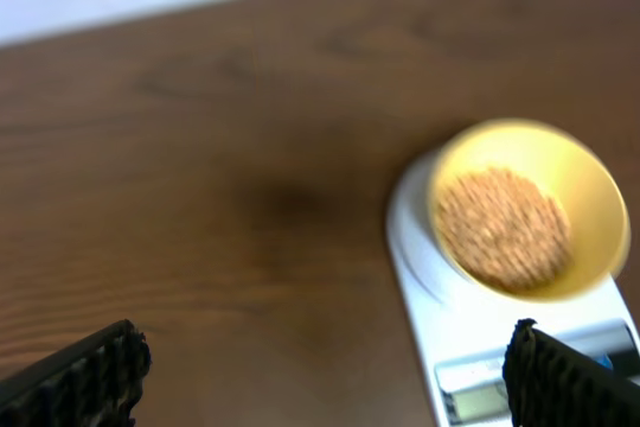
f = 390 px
In a straight line, how far is the bowl at [523, 146] from the fingertips (inches)? Number only. 9.0
After going 4 inches forward, am I still short of the scale at [465, 316]? Reply YES or NO. YES
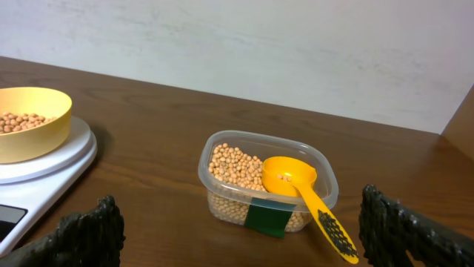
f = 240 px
In a straight line, how far is the yellow scoop at [289, 170] from the fingertips (inches)? Number only. 8.8
After going 2 inches forward, am I still short of the plastic tub at [231, 199]? Reply YES or NO. YES
